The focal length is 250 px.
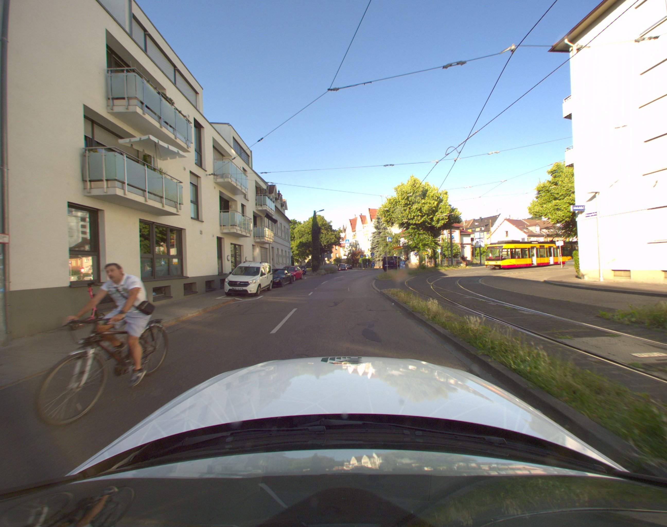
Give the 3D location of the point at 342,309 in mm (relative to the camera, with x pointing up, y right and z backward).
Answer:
(-1604, 152, -8581)

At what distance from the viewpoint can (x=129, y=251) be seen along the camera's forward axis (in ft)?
29.5

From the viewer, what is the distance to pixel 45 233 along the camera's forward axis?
21.1 ft

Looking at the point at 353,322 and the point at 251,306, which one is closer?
the point at 353,322

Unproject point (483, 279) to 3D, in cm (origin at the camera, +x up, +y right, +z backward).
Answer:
(-119, 1001, -1717)

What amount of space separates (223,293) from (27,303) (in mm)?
9097

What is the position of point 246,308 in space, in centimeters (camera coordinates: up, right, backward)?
(-186, -366, -1002)

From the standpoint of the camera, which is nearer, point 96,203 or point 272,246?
point 96,203

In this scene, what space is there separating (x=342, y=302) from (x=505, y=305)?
5.59 m

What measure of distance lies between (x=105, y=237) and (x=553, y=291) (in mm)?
16813

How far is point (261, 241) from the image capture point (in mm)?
22349

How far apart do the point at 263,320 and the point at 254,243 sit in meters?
16.2

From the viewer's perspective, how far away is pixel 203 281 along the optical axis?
13.7 metres

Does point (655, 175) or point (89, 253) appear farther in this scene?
point (655, 175)

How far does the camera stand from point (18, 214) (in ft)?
19.4

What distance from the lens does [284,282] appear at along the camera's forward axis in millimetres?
18253

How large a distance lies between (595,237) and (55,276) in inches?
872

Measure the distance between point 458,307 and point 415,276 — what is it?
15.6m

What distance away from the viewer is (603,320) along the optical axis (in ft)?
18.2

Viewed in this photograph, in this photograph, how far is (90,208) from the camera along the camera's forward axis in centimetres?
765

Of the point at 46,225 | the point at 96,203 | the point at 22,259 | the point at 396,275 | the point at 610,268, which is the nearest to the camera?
the point at 22,259

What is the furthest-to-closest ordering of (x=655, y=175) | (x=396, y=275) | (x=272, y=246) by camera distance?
(x=272, y=246) → (x=396, y=275) → (x=655, y=175)

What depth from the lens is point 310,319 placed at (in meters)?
7.13
